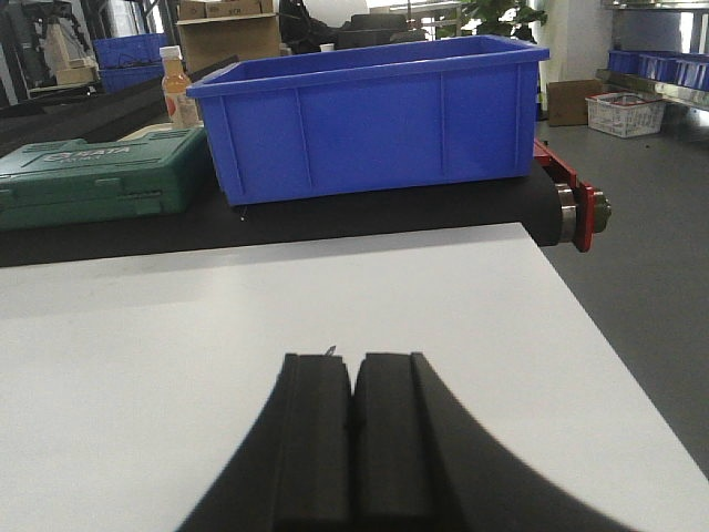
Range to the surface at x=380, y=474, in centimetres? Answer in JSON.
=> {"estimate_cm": 8.4}
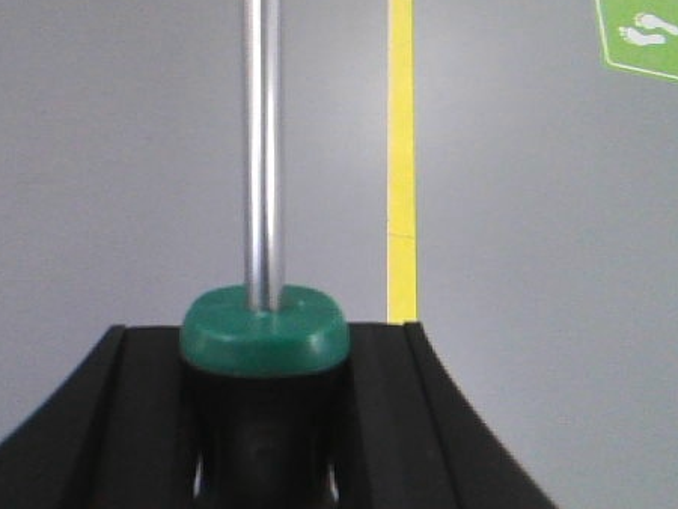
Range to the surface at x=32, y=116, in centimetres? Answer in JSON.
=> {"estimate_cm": 126.8}
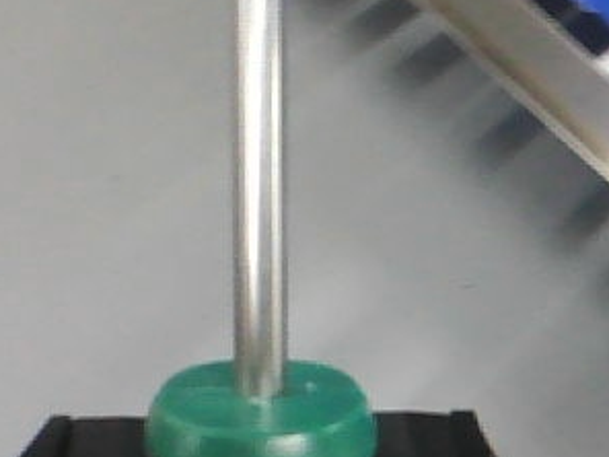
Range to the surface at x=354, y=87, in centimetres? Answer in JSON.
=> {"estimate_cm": 151.1}
